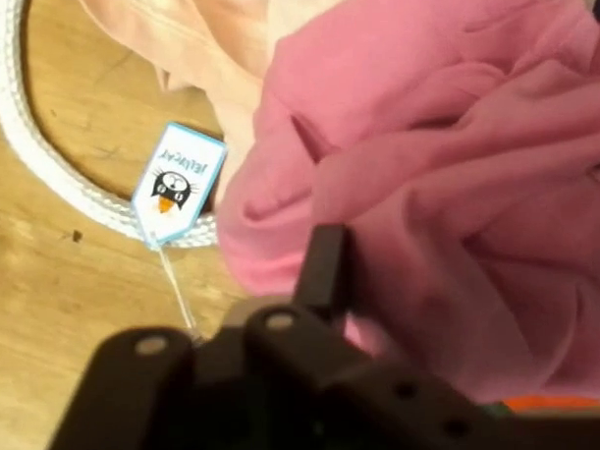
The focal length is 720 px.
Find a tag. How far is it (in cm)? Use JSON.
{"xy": [183, 167], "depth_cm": 31.8}
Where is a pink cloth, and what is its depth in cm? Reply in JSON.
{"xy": [532, 152], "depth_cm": 15.3}
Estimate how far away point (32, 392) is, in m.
0.375
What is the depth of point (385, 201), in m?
0.152
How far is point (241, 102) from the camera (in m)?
0.294
